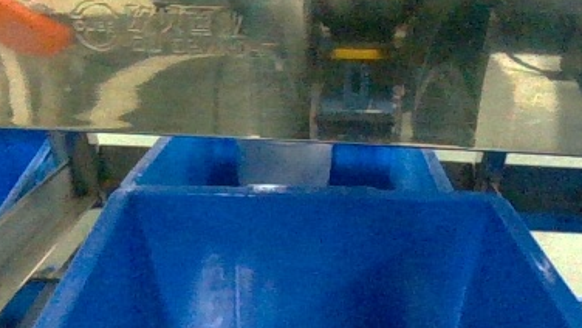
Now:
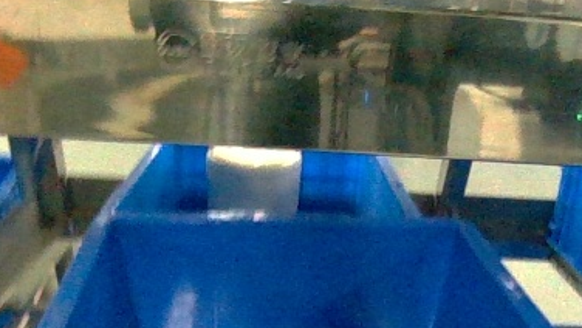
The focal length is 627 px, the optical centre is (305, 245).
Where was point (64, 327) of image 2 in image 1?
[73, 303]
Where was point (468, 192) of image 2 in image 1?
[509, 161]
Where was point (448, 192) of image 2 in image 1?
[487, 160]
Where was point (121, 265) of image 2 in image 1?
[142, 238]
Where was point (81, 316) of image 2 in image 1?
[94, 291]
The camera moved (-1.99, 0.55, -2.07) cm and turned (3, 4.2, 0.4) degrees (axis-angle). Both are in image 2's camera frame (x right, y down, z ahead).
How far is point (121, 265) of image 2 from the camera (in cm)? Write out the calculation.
Match in image 1: (142, 238)
Lens distortion: small
Corrected for the turn = (142, 238) rotated by (-3, -4.2, -0.4) degrees = (92, 272)
Parallax in x = 92 - 121 = -29 px
Pixels from centre = 92 - 305 = -213 px
Depth = (focal length · move right - pixels from centre · move ahead) / parallax = (627 · (-1.99) - (-213) · (-2.07)) / (-29) = (-1247.73 - 440.91) / (-29) = -1688.64 / (-29) = 58.2 cm
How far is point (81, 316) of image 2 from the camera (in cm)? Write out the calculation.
Match in image 1: (94, 291)
Lens distortion: small
Corrected for the turn = (94, 291) rotated by (-3, -4.2, -0.4) degrees = (41, 328)
Parallax in x = 41 - 81 = -40 px
Pixels from centre = 41 - 305 = -264 px
Depth = (focal length · move right - pixels from centre · move ahead) / parallax = (627 · (-1.99) - (-264) · (-2.07)) / (-40) = (-1247.73 - 546.48) / (-40) = -1794.21 / (-40) = 44.9 cm
